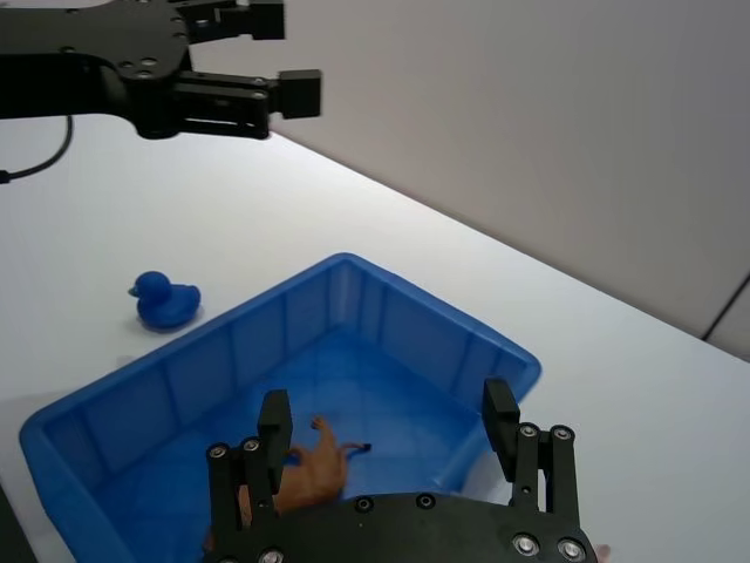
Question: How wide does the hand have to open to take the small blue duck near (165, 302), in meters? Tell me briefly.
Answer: Approximately 0.055 m.

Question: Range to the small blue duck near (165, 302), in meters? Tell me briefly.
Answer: About 0.379 m from the camera.

